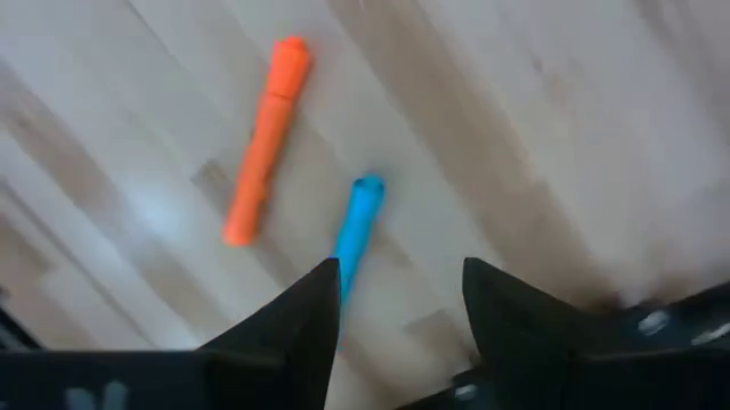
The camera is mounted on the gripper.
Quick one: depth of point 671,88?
around 169 mm
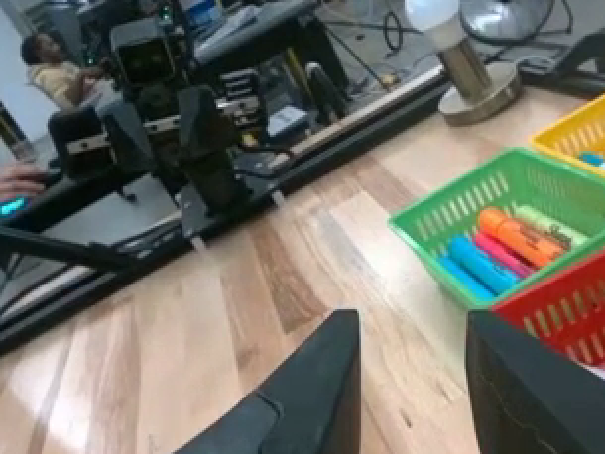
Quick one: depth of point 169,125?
around 590 mm
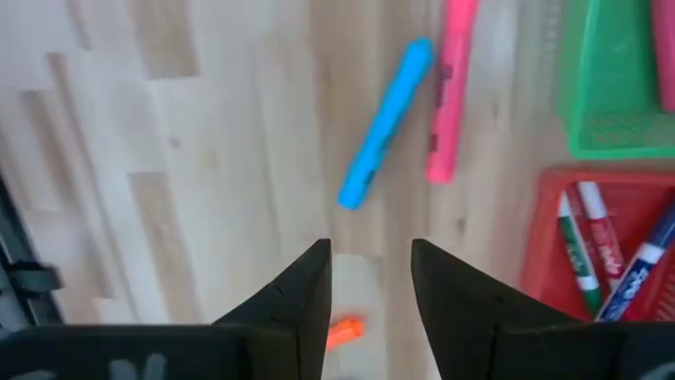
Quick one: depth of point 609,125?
around 197 mm
